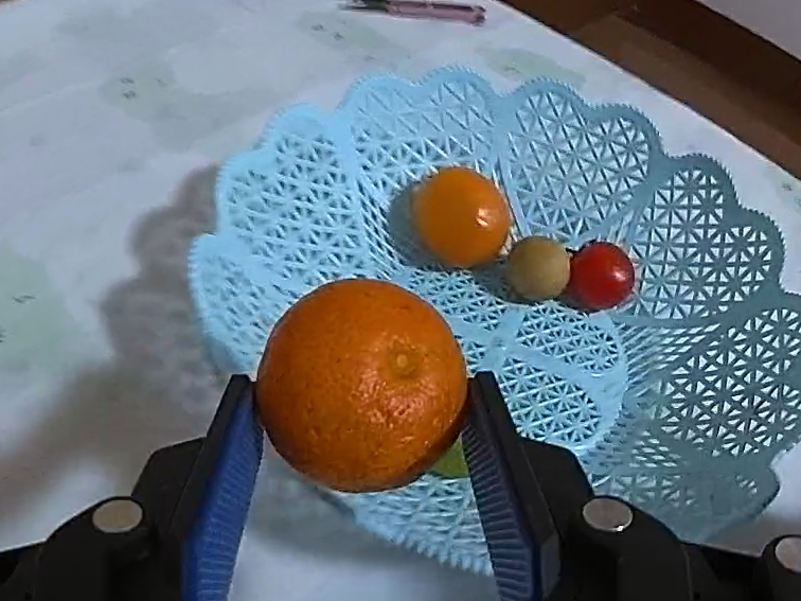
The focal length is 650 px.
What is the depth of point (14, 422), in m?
0.198
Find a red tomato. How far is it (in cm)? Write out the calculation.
Location: (600, 276)
Edges: (596, 311), (608, 242)
Size in pixels = √((608 − 596)² + (311 − 242)²) = 70 px
Real size ≈ 2.7 cm
Distance = focal length × real size / size in pixels = 650 × 2.7 / 70 = 25.1 cm
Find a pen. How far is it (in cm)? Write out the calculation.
Location: (417, 11)
Edges: (342, 0), (486, 15)
Size in pixels = √((486 − 342)² + (15 − 0)²) = 145 px
Real size ≈ 10.2 cm
Distance = focal length × real size / size in pixels = 650 × 10.2 / 145 = 45.7 cm
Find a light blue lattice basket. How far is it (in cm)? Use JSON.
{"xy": [719, 332], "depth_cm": 21.8}
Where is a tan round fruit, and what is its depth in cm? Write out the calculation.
Location: (539, 270)
Edges: (535, 302), (538, 236)
Size in pixels = √((538 − 535)² + (302 − 236)²) = 66 px
Real size ≈ 2.6 cm
Distance = focal length × real size / size in pixels = 650 × 2.6 / 66 = 25.6 cm
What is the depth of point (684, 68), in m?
2.093
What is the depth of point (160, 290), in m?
0.248
